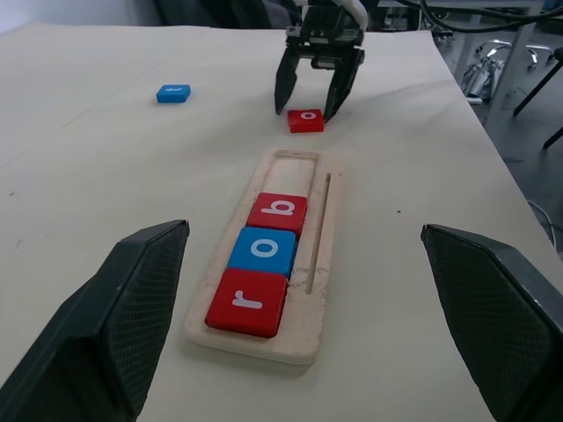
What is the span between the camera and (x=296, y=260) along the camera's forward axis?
0.184 m

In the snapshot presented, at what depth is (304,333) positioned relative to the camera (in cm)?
14.8

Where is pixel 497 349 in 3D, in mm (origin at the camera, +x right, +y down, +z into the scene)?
(43, 27, 69)

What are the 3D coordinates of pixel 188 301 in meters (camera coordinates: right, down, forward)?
(-0.046, 0.044, 0.170)

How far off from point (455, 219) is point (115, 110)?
1.101 feet

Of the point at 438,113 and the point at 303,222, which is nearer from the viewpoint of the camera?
the point at 303,222

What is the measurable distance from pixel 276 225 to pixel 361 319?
0.072 meters

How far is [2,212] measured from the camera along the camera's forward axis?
226 mm

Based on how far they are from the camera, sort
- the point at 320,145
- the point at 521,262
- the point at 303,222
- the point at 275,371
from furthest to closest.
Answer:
the point at 320,145, the point at 303,222, the point at 275,371, the point at 521,262

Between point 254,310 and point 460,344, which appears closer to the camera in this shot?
point 460,344

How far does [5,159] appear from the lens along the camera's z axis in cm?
28.2

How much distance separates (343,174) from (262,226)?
0.088 meters

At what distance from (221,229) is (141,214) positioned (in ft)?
0.182

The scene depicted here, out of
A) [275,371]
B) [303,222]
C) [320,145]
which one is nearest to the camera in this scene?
[275,371]

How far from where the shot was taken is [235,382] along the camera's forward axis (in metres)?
0.140

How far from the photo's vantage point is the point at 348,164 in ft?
0.880

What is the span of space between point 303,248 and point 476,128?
0.237m

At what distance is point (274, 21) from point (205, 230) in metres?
0.741

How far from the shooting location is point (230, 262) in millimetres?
178

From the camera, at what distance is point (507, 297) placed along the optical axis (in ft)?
0.218

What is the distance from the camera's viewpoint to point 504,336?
6.7 centimetres

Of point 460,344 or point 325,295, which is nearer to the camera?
point 460,344

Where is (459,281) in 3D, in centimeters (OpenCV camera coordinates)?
(4.3, 1.7, 8.4)
